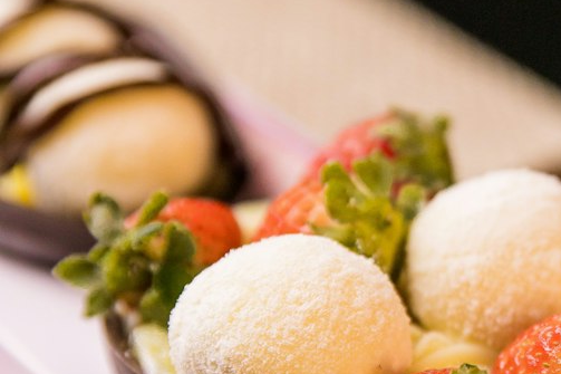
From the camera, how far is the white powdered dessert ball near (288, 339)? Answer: 36.4 centimeters
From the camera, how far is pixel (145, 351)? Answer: 39.1 centimeters
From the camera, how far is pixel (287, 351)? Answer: 36.4 centimeters
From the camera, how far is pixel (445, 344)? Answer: 38.7 centimeters
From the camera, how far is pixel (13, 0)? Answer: 46.3 centimeters
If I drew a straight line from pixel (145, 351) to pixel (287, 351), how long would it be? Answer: 3.6 centimeters
